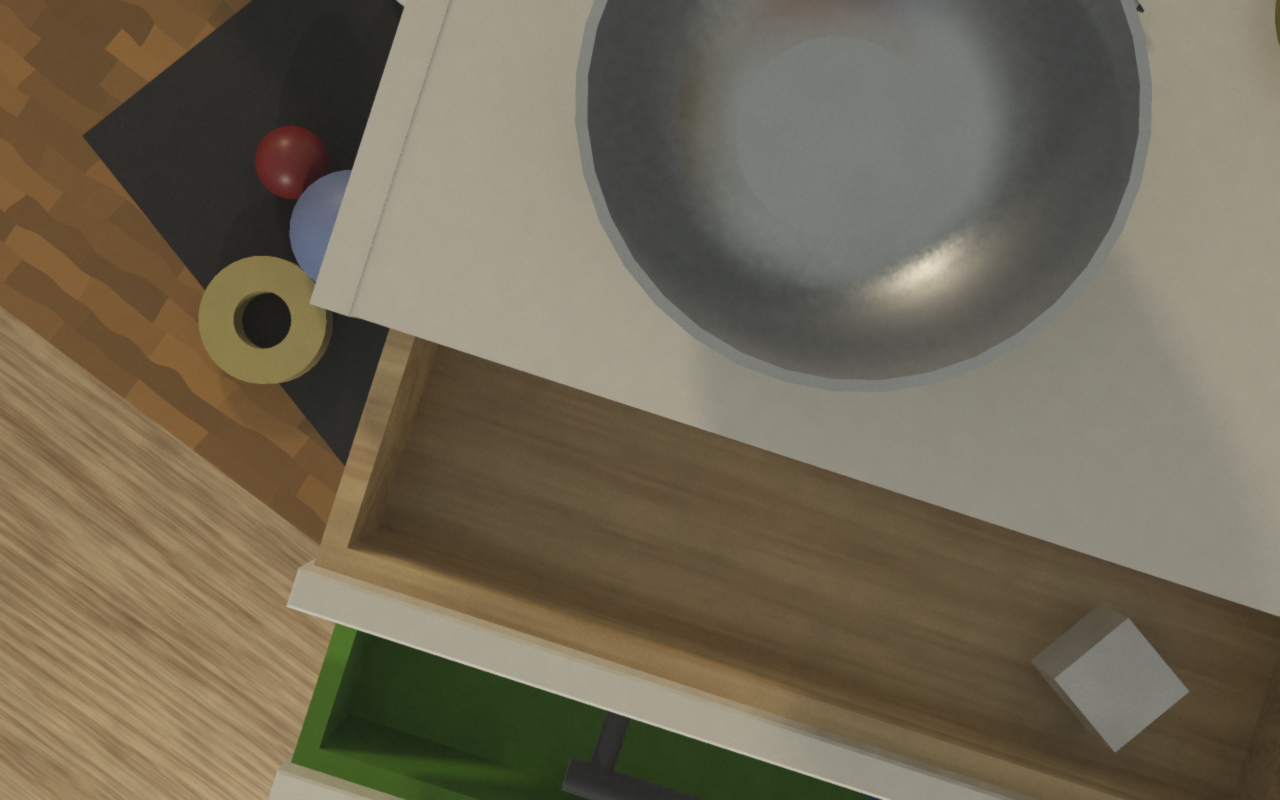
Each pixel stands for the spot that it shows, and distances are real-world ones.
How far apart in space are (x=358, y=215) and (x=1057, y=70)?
195 mm

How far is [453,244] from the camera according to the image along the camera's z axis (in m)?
0.441

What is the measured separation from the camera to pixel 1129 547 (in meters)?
0.443

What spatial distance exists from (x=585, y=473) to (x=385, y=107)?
14.7cm

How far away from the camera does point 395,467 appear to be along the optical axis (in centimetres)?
51.8

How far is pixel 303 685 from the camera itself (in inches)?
60.99

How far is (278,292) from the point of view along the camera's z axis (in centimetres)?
86.1

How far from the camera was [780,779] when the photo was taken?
612 millimetres

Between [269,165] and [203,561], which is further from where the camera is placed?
[203,561]

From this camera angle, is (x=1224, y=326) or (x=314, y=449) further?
(x=314, y=449)

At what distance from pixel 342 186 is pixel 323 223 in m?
0.023

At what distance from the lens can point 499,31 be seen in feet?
1.445

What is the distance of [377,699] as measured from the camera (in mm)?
612

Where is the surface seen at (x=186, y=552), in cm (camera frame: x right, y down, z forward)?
(-44.9, 15.1, 154.7)

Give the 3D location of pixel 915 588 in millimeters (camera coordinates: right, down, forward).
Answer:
(93, 63, 525)

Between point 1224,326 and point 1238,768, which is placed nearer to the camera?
point 1224,326

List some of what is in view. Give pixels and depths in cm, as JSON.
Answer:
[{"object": "block", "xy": [1109, 676], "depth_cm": 49.5}]

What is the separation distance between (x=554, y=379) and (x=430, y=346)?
0.080m
